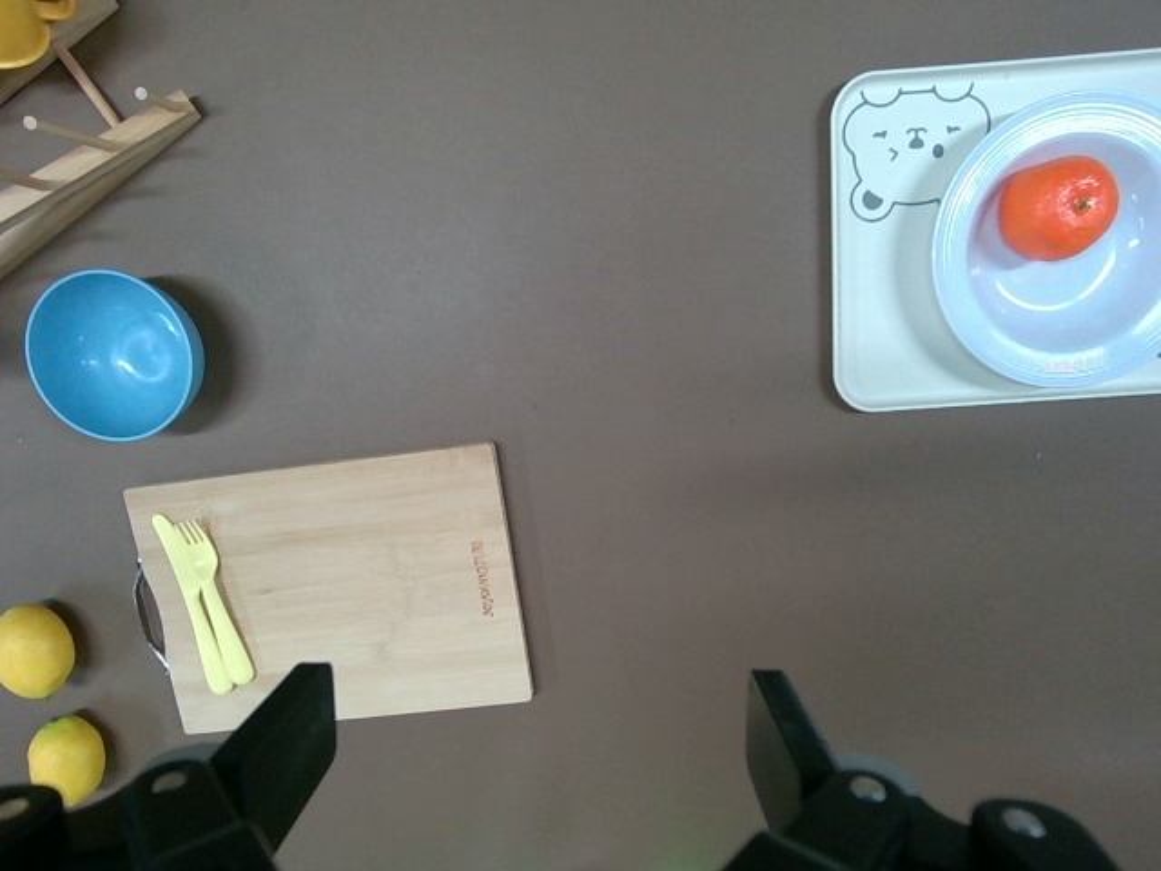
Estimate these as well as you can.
Input: In the sentence 'the cutting board near x=369, y=567 is ___ than the orange near x=1058, y=204', which word makes the sentence false, smaller or bigger?
Output: Smaller
Input: Which of the cutting board near x=369, y=567 or the orange near x=1058, y=204 would be the wrong answer to 'which is smaller in real life?'
Output: The cutting board
Input: Counting pixel columns from the left edge, does the orange near x=1058, y=204 come after the middle column?
Output: Yes
